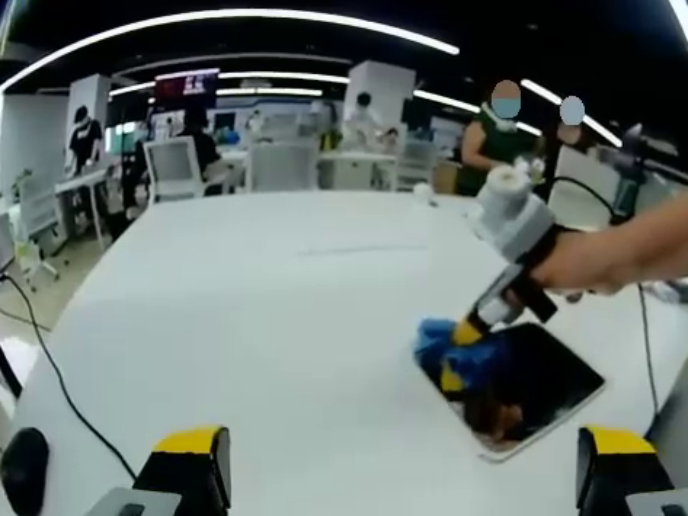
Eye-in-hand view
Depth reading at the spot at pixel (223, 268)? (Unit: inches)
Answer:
20.9
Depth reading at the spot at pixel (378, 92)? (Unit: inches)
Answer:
201.6
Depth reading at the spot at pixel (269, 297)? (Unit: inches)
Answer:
17.6
